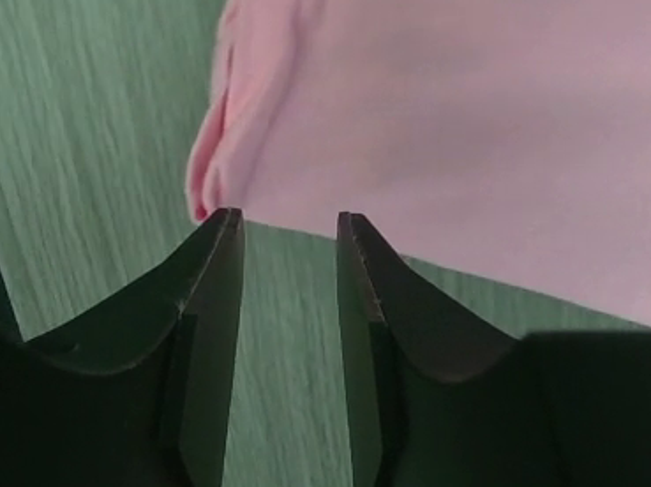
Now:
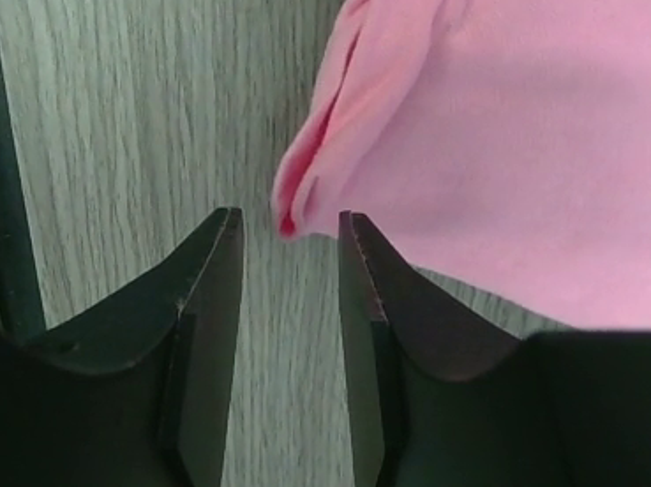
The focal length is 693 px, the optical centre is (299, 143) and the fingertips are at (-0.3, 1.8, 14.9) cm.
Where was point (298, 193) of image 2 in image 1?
[206, 183]
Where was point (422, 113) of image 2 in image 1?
[302, 101]
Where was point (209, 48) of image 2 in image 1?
[118, 71]
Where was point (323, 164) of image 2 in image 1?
[223, 154]
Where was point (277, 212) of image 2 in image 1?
[191, 202]
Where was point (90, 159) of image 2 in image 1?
[35, 180]
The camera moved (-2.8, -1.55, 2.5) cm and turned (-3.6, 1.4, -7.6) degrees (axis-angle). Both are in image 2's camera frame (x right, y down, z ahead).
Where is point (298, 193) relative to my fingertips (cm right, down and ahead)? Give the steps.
In image 1: (206, 183)
Lens distortion: small
With the camera's turn undone = (206, 183) rotated by (3.6, -1.4, 7.6) degrees = (187, 126)
Parallax in x = 187 - 298 = -111 px
Pixels from centre = 187 - 299 = -112 px
Depth = (focal length * move right - pixels from centre * move ahead) / parallax = (693 * (-2.8) - (-112) * 2.5) / (-111) = (-1940.4 - (-280)) / (-111) = -1660.4 / (-111) = 15.0 cm
Right of the camera = (x - centre x) * depth / focal length = (298 - 299) * 15.0 / 693 = 0.0 cm
Down from the camera = (y - centre y) * depth / focal length = (193 - 143) * 15.0 / 693 = 1.1 cm
Offset = (right, down, depth) - fingertips = (0.0, 1.1, 15.0) - (-0.3, 1.8, 14.9) = (0.3, -0.7, 0.1) cm
Is that point where the fingertips would close? maybe
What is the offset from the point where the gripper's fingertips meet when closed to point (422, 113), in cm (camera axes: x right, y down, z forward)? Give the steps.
In image 1: (302, 101)
Lens distortion: small
With the camera's turn undone = (302, 101) rotated by (3.6, -1.4, 7.6) degrees = (294, 57)
Parallax in x = 294 - 422 = -128 px
Pixels from centre = 294 - 299 = -5 px
Depth = (focal length * move right - pixels from centre * move ahead) / parallax = (693 * (-2.8) - (-5) * 2.5) / (-128) = (-1940.4 - (-12.5)) / (-128) = -1927.9 / (-128) = 15.1 cm
Right of the camera = (x - centre x) * depth / focal length = (422 - 299) * 15.1 / 693 = 2.7 cm
Down from the camera = (y - centre y) * depth / focal length = (113 - 143) * 15.1 / 693 = -0.7 cm
Offset = (right, down, depth) - fingertips = (2.7, -0.7, 15.1) - (-0.3, 1.8, 14.9) = (3.0, -2.5, 0.2) cm
Is that point where the fingertips would close? no
